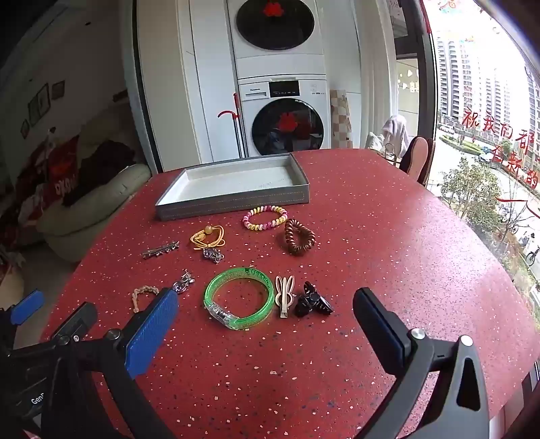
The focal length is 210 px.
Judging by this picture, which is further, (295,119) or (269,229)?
(295,119)

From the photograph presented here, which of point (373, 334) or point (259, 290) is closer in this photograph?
point (373, 334)

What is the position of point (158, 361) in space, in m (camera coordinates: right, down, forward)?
(-0.106, 0.131, 0.158)

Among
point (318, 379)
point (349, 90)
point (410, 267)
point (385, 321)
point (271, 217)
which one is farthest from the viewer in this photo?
point (349, 90)

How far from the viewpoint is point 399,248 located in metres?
0.245

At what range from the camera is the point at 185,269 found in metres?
0.264

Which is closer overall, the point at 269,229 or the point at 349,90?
the point at 269,229

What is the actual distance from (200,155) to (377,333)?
125.8 centimetres

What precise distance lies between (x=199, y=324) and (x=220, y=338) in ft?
0.098

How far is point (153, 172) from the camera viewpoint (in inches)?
46.03

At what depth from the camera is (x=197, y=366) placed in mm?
156

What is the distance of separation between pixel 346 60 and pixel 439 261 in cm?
163.4

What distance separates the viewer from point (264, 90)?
1127 millimetres

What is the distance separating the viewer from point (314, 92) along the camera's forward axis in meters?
1.132

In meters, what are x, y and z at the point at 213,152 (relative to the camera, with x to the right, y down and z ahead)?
(-0.369, -0.572, 1.409)

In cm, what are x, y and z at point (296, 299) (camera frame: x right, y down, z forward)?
(3.4, 7.3, 21.1)

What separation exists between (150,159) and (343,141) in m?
1.355

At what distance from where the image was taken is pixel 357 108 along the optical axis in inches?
51.68

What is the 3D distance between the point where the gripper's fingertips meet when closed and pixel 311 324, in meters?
0.090

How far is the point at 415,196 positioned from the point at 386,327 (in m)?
0.404

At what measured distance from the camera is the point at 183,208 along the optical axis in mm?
360

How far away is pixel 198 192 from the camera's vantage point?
1.485 ft

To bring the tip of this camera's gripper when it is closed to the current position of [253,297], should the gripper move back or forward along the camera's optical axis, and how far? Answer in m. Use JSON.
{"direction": "forward", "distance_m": 0.090}

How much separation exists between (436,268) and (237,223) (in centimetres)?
31.2

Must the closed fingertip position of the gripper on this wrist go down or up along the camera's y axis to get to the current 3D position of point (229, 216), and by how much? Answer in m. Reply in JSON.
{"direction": "up", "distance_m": 0.062}

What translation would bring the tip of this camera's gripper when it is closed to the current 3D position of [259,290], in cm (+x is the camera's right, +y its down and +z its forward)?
(-0.6, 3.1, 9.7)

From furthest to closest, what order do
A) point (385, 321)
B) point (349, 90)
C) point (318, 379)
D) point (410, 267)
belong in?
1. point (349, 90)
2. point (410, 267)
3. point (318, 379)
4. point (385, 321)
